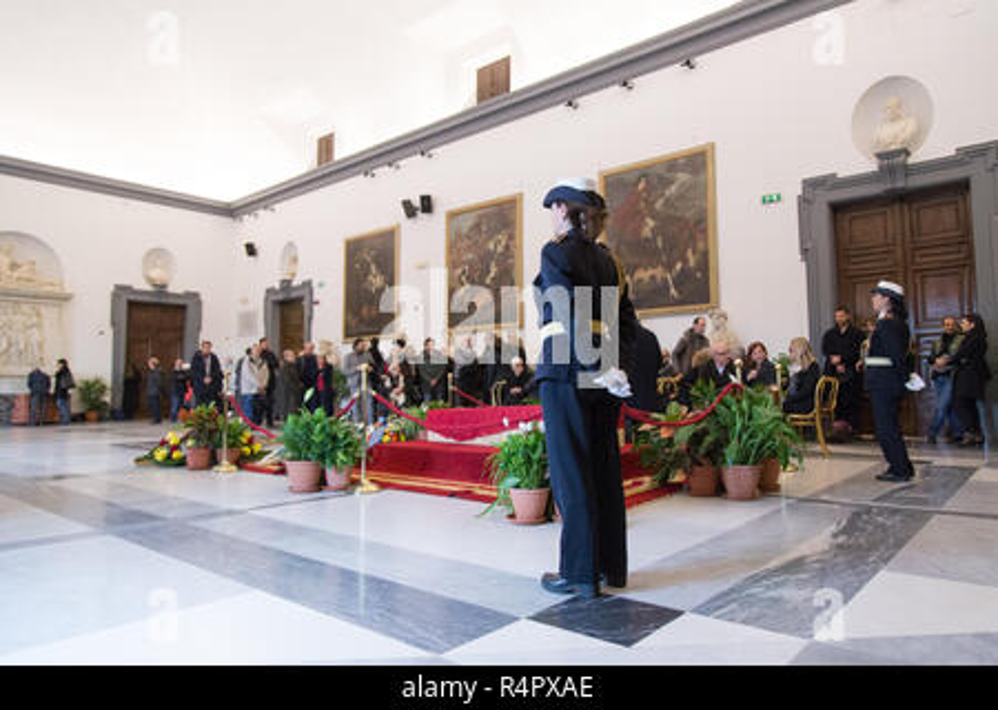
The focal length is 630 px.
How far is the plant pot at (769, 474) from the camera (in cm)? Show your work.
Edges: (772, 458), (769, 493)
Actual span: about 27.7 cm
Span in the image = sqrt((772 - 769)^2 + (493 - 458)^2) = 35 px
Depth = focal length * actual span / span in the image = 630 * 27.7 / 35 = 498.6 cm
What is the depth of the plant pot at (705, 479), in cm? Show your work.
Edges: (686, 481), (719, 481)
Actual span: about 25.5 cm
Span in the image = 719 - 686 = 33 px
Depth = focal length * actual span / span in the image = 630 * 25.5 / 33 = 486.8 cm
